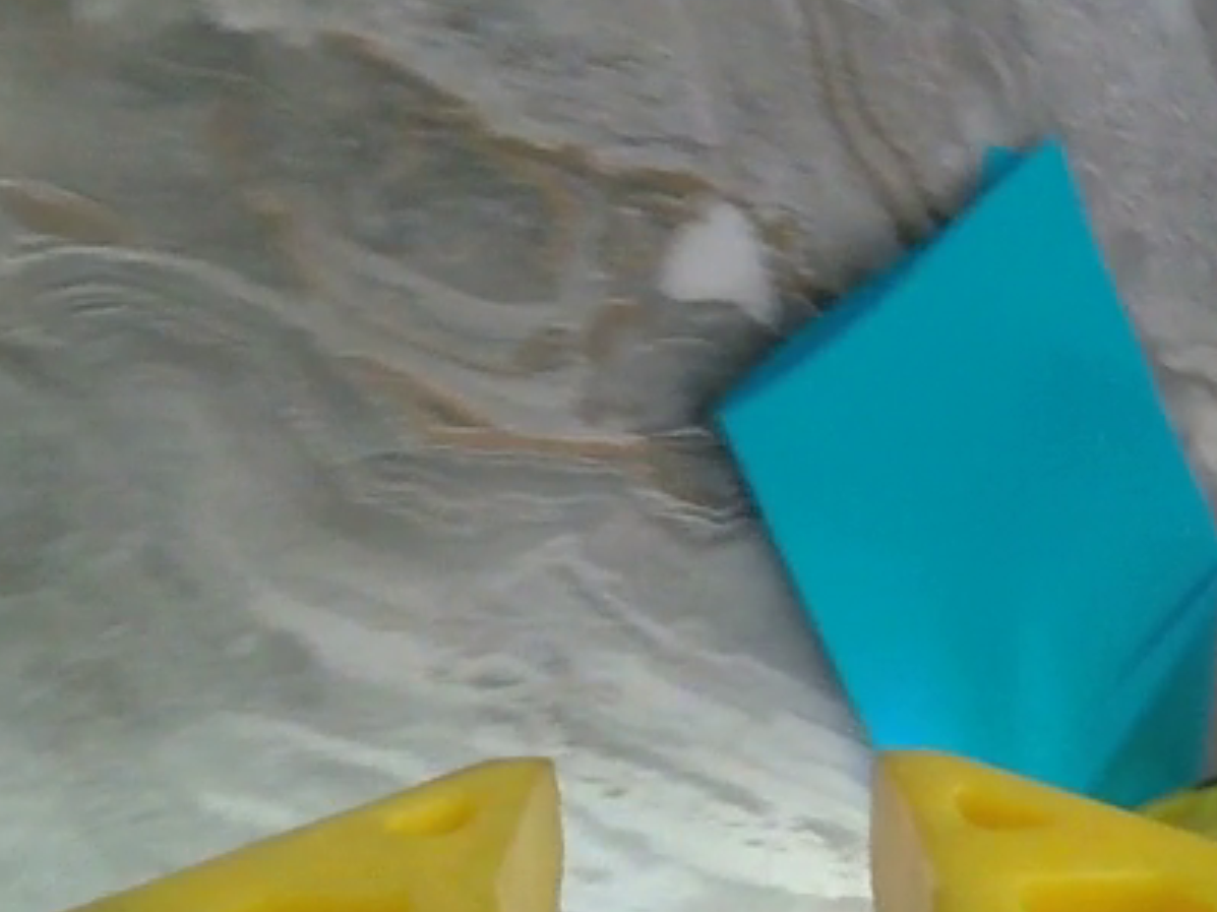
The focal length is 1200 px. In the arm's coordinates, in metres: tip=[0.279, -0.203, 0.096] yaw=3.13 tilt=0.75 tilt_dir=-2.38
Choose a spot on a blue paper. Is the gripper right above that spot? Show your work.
Blue paper: at (992, 526)
Spot straight below the gripper: (377, 655)
Offset right in the image: about 0.112 m
Offset up in the image: about 0.012 m
Image right, in the arm's axes = (cos(yaw), sin(yaw)) = (cos(3.13), sin(3.13)) = (-1.000, 0.012)
Image up, in the arm's axes = (-sin(yaw), cos(yaw)) = (-0.012, -1.000)
Move = offset right * image right + offset up * image up = 0.112 * (-1.000, 0.012) + 0.012 * (-0.012, -1.000) = (-0.112, -0.011) m
Goal = tip + move = (0.279, -0.203) + (-0.112, -0.011) = (0.167, -0.214) m
Distance to move = sqrt((-0.112)^2 + (-0.011)^2) = 0.113 m
Lined up (within 0.02 m)? 0.113 >= 0.02, so no
